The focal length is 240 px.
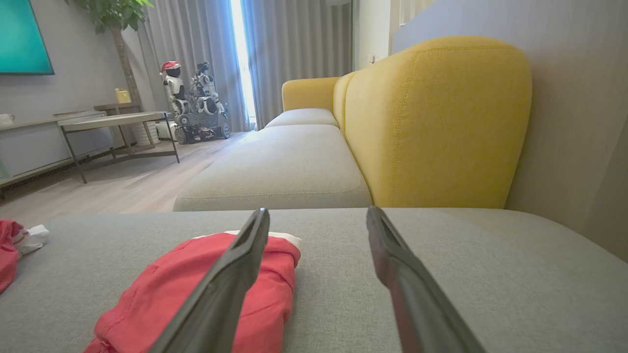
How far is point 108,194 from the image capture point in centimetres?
160.1

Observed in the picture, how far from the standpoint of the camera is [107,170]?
84.08 inches

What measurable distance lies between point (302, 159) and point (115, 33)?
3428 mm

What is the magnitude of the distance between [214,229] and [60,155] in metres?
2.553

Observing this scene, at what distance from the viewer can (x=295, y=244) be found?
276mm

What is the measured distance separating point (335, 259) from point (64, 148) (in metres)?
2.793

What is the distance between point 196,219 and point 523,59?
27.92 inches

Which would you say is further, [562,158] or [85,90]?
[85,90]

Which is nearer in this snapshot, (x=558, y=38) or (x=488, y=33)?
(x=558, y=38)

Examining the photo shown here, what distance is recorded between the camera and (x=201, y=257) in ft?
0.790

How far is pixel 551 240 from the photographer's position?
1.119 feet

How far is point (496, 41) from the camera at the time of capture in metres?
0.472

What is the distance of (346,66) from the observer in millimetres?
3372

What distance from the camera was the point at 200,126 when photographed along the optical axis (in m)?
3.194

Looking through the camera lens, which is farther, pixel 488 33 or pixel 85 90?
pixel 85 90

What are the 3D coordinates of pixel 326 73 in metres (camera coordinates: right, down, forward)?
(0.165, -1.750, 3.418)

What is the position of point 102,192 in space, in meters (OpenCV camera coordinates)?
(-1.479, -0.027, 1.642)

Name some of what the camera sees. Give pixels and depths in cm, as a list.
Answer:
- low table [117, 121]: 179.1 cm
- folded garment [171, 285]: 22.5 cm
